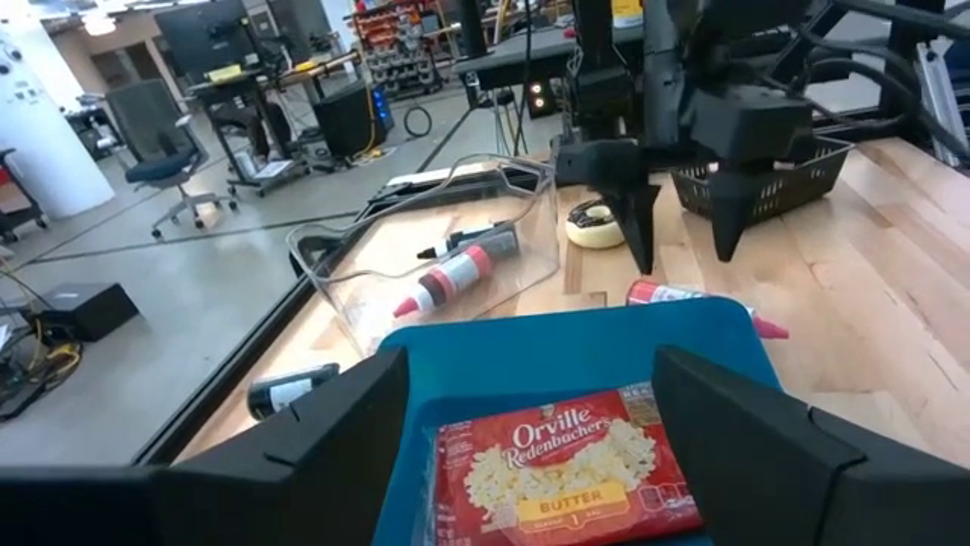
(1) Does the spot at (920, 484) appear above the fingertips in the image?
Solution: no
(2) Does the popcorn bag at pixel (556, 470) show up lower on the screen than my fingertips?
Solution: yes
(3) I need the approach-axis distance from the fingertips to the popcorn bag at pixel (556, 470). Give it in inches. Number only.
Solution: 5.6
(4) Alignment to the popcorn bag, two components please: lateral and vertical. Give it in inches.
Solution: 1.2 right; 6.1 down
